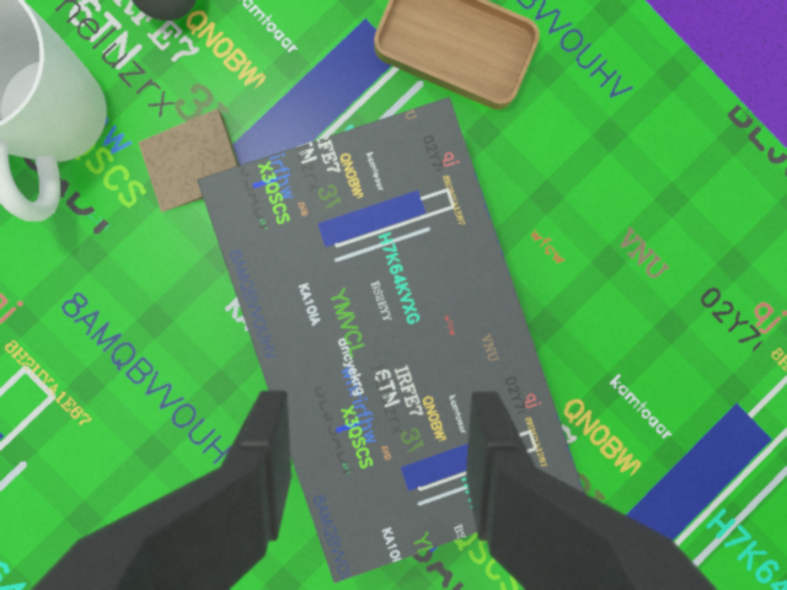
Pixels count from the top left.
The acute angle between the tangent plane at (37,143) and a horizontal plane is 85 deg.
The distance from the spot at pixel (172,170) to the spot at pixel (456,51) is 18.4 cm.
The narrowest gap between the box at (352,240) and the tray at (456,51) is 2.3 cm.
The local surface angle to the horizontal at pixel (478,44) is 0 deg.
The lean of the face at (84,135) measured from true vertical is 7 deg.
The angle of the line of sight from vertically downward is 2 deg.
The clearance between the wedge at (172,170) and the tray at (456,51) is 9.9 cm.
